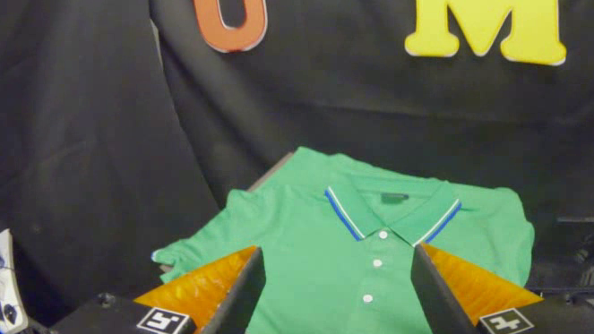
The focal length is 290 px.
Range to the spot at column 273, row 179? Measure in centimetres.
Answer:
Its depth is about 43.4 cm.
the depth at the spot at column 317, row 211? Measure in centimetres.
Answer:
The spot at column 317, row 211 sits about 36.0 cm away.
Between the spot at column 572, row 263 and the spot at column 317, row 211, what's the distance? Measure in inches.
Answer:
approx 42.1 in
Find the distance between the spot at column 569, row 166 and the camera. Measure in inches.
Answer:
It's roughly 21.0 in from the lens.
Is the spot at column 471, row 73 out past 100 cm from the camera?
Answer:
no
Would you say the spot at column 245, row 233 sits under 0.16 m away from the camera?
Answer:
no
